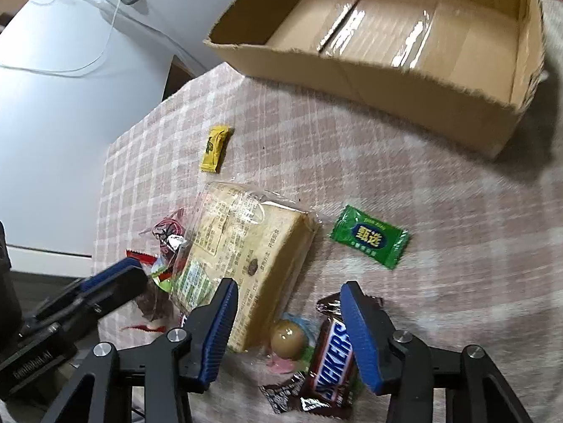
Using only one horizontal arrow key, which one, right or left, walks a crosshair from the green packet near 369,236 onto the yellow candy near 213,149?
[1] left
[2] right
1

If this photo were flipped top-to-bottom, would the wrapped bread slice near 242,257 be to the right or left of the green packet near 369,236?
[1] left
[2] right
1

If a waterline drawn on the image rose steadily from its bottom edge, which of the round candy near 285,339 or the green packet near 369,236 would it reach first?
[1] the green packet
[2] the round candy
2

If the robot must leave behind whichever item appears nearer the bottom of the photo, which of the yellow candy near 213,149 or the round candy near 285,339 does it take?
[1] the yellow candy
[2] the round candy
1

